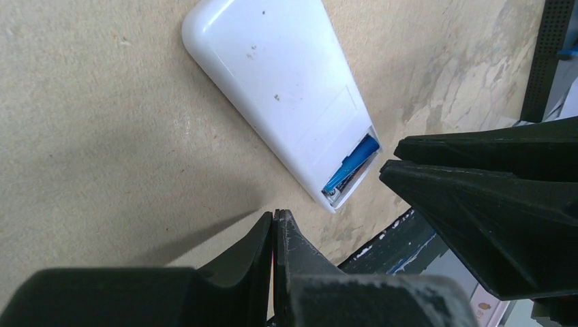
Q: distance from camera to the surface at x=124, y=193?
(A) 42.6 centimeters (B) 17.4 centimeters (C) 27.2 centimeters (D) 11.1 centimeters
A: (D) 11.1 centimeters
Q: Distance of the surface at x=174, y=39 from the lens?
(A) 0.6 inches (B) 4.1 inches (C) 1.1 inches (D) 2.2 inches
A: (B) 4.1 inches
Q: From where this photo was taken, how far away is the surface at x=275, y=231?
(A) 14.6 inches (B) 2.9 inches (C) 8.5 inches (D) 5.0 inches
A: (D) 5.0 inches
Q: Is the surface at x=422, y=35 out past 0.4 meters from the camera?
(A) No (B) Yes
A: (A) No
